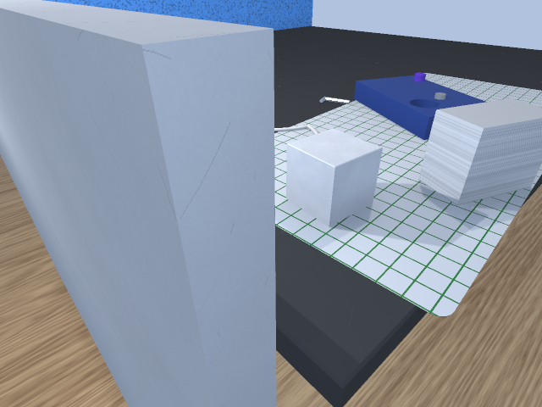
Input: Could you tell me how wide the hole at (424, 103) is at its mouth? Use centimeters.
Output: 4.2cm.
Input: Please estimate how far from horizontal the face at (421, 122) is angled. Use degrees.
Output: 90°.
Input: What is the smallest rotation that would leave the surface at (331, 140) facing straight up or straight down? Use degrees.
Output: 0°.
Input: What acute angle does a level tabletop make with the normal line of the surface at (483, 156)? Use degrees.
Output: 0°.
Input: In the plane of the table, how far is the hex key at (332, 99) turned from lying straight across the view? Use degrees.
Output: 30°.
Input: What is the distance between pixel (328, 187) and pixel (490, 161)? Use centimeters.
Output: 16.0cm.
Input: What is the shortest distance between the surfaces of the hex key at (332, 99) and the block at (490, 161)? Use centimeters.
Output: 26.5cm.
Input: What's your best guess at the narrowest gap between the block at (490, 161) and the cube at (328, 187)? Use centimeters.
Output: 7.5cm.
